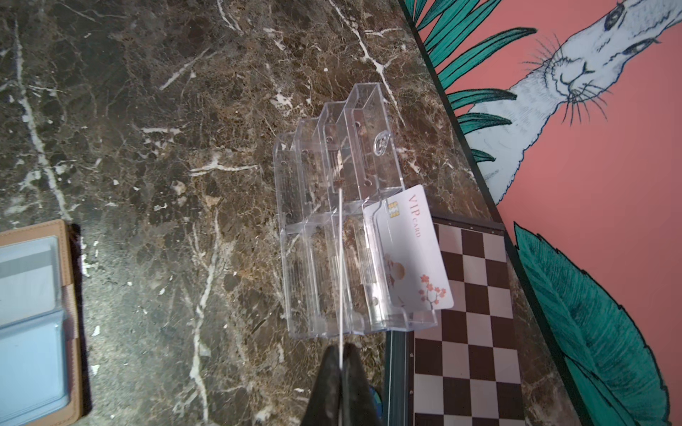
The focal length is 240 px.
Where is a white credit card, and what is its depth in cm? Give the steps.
Location: (399, 216)
Edge pixels: (383, 260), (438, 245)
Size in pixels = sqrt((438 - 383)^2 + (260 - 245)^2) = 57 px
Physical size: about 4.4 cm
Depth = focal length * physical size / size in pixels = 240 * 4.4 / 57 = 18.5 cm
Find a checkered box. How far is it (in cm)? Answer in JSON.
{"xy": [467, 376], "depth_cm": 22.1}
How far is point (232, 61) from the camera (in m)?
0.317
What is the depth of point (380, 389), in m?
0.236
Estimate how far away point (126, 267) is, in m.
0.226
